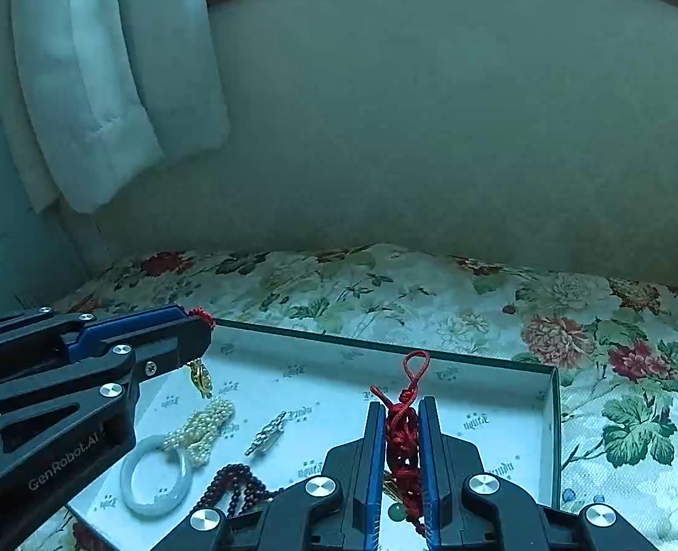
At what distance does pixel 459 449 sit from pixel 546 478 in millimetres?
148

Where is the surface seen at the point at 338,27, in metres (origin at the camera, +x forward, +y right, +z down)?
(0.369, -0.014, -0.287)

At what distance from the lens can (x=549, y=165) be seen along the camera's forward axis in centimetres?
38.2

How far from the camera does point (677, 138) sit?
292 millimetres

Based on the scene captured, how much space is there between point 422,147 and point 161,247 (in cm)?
47.0

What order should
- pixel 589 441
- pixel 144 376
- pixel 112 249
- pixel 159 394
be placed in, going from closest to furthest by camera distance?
pixel 144 376 → pixel 589 441 → pixel 159 394 → pixel 112 249

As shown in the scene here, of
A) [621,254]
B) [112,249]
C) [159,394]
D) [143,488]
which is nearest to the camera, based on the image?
[143,488]

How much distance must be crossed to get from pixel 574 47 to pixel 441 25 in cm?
14.7

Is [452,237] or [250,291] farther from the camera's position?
[452,237]

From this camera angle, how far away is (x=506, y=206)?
431mm

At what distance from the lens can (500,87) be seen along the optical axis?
353 millimetres

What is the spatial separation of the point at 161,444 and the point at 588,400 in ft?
1.11

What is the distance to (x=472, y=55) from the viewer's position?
343mm

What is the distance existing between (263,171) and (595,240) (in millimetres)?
454

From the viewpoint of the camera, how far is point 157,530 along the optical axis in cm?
20.2

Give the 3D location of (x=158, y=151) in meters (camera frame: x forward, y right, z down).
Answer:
(0.389, -0.214, -0.147)

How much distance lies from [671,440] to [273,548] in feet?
0.95

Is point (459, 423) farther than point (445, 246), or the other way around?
point (445, 246)

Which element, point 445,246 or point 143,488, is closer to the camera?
point 143,488

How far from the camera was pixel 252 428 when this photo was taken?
0.27 metres

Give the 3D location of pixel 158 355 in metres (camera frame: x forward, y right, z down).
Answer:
(0.125, -0.067, 0.027)

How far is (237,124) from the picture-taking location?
473mm

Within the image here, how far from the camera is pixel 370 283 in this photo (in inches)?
15.33
